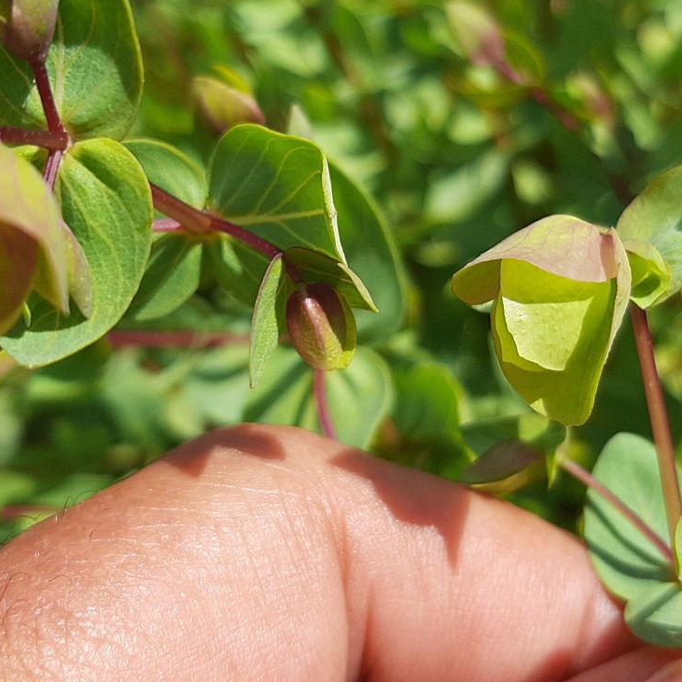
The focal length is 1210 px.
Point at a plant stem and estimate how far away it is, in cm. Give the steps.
Position in the image: (659, 416)
Edges: (637, 306), (675, 528)
Size in the image = √((675 - 637)² + (528 - 306)²) = 225 px
Real size ≈ 1.7 cm
Depth = focal length × real size / size in the image = 1210 × 1.7 / 225 = 9.1 cm
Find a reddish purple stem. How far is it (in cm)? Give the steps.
Position in the image: (618, 506)
Edges: (558, 455), (676, 559)
Size in the image = √((676 - 558)² + (559 - 455)²) = 157 px
Real size ≈ 1.3 cm
Depth = focal length × real size / size in the image = 1210 × 1.3 / 157 = 10.0 cm
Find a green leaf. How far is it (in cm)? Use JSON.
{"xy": [75, 49], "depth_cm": 8.9}
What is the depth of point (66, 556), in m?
0.105
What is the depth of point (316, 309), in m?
0.088
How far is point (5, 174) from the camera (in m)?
0.073
